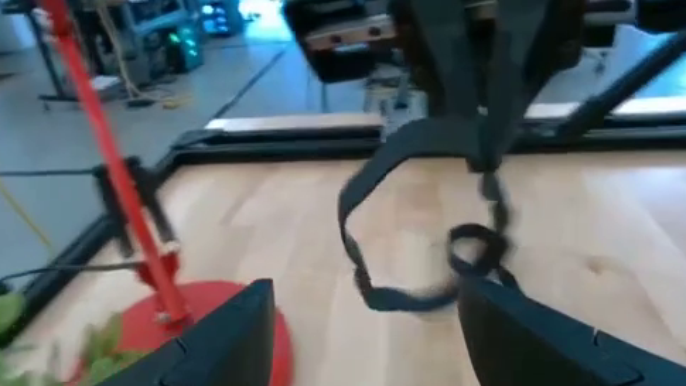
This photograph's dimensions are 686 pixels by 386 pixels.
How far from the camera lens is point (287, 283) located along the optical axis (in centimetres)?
38.9

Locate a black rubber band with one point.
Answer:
(430,137)

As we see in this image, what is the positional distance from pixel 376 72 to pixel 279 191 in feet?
0.931

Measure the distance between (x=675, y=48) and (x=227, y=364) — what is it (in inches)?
22.75

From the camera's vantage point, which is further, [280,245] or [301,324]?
[280,245]

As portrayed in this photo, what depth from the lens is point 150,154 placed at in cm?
295.8

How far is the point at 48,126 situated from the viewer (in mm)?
3689

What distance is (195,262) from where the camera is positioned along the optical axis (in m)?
0.425

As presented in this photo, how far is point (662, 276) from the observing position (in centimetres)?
35.7

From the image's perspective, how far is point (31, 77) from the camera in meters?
5.044

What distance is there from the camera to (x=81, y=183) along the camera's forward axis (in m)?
2.687

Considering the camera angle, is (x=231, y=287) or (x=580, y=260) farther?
(x=580, y=260)

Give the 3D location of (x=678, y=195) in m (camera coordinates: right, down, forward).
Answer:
(0.324, 0.003, 0.455)

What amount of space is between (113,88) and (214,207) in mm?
4378

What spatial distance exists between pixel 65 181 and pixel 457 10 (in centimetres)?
308.8

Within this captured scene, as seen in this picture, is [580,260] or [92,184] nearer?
[580,260]

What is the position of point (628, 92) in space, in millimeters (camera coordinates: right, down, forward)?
(311, -109, 516)

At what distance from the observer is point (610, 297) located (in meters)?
0.344
